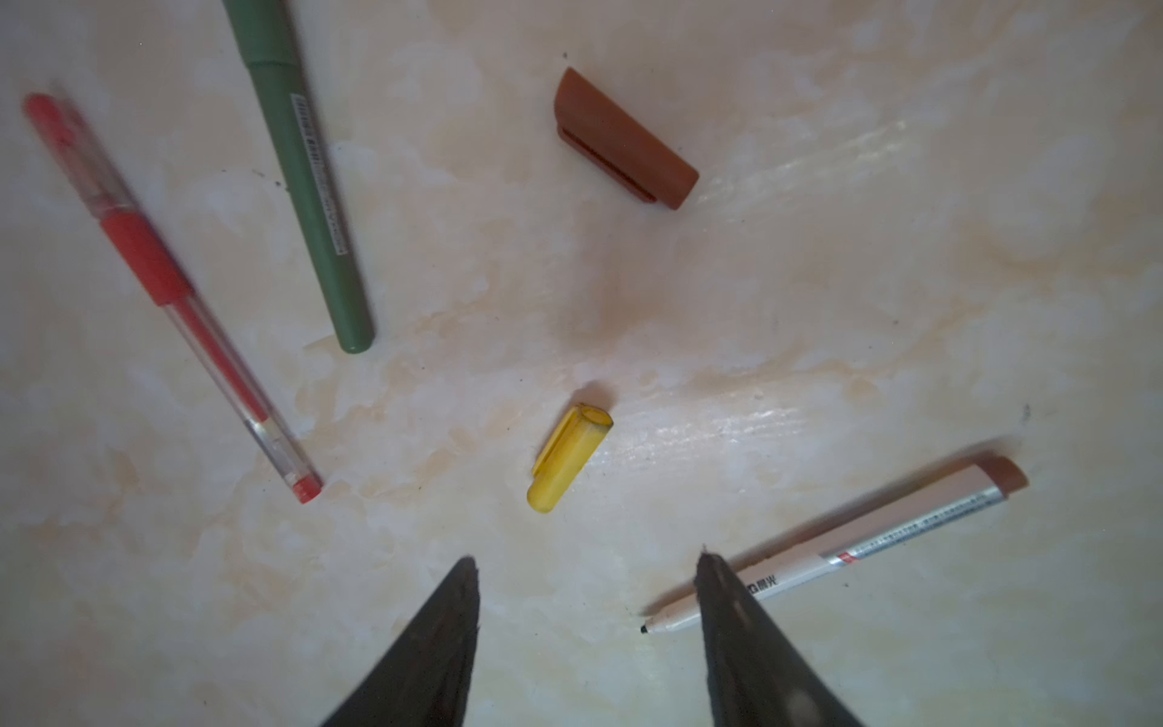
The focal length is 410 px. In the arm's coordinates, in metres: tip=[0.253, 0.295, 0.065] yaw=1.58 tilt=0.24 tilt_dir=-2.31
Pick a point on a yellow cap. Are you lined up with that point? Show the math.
Yellow cap: at (583, 428)
Spot straight below the gripper: (613, 455)
Offset right in the picture ≈ -0.009 m
Offset up in the picture ≈ 0.014 m
Picture right, in the arm's axes = (cos(yaw), sin(yaw)) = (cos(1.58), sin(1.58)) = (-0.009, 1.000)
Picture up, in the arm's axes = (-sin(yaw), cos(yaw)) = (-1.000, -0.009)
Move = offset right · picture right + offset up · picture up = -0.009 · (-0.009, 1.000) + 0.014 · (-1.000, -0.009) = (-0.014, -0.009) m
Goal = tip + move = (0.253, 0.295) + (-0.014, -0.009) = (0.239, 0.286) m
Distance to move = √((-0.014)² + (-0.009)²) = 0.017 m
Lined up (within 0.02 m)? 0.017 < 0.02, so yes
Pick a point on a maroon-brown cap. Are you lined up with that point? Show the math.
Maroon-brown cap: at (599, 129)
Spot straight below the gripper: (613, 455)
Offset right in the picture ≈ -0.005 m
Offset up in the picture ≈ 0.097 m
Picture right, in the arm's axes = (cos(yaw), sin(yaw)) = (cos(1.58), sin(1.58)) = (-0.009, 1.000)
Picture up, in the arm's axes = (-sin(yaw), cos(yaw)) = (-1.000, -0.009)
Move = offset right · picture right + offset up · picture up = -0.005 · (-0.009, 1.000) + 0.097 · (-1.000, -0.009) = (-0.097, -0.006) m
Goal = tip + move = (0.253, 0.295) + (-0.097, -0.006) = (0.156, 0.289) m
Distance to move = √((-0.097)² + (-0.006)²) = 0.097 m
Lined up (within 0.02 m)? 0.097 ≥ 0.02, so no
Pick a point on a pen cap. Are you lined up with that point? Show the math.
Pen cap: at (260, 23)
Spot straight below the gripper: (613, 455)
Offset right in the picture ≈ -0.102 m
Offset up in the picture ≈ 0.124 m
Picture right, in the arm's axes = (cos(yaw), sin(yaw)) = (cos(1.58), sin(1.58)) = (-0.009, 1.000)
Picture up, in the arm's axes = (-sin(yaw), cos(yaw)) = (-1.000, -0.009)
Move = offset right · picture right + offset up · picture up = -0.102 · (-0.009, 1.000) + 0.124 · (-1.000, -0.009) = (-0.123, -0.103) m
Goal = tip + move = (0.253, 0.295) + (-0.123, -0.103) = (0.130, 0.192) m
Distance to move = √((-0.123)² + (-0.103)²) = 0.160 m
Lined up (within 0.02 m)? 0.160 ≥ 0.02, so no
